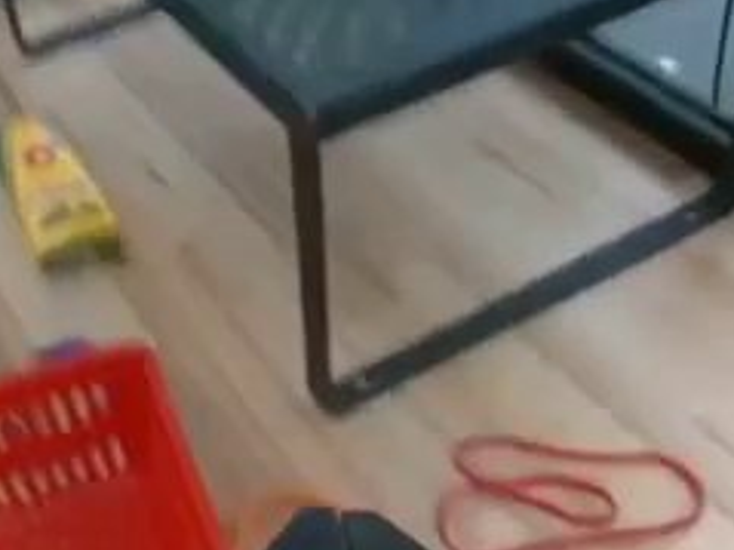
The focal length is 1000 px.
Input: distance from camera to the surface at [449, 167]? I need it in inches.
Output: 18.7 inches, roughly.
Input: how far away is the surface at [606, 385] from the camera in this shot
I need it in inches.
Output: That's 15.0 inches.
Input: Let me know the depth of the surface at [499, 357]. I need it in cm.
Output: I'd estimate 39.1 centimetres.
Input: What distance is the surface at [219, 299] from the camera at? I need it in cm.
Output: Roughly 41.2 centimetres from the viewpoint.
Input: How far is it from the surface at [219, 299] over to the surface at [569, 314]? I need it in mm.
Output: About 142 millimetres apart.
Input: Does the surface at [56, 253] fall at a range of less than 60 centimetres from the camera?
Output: Yes.
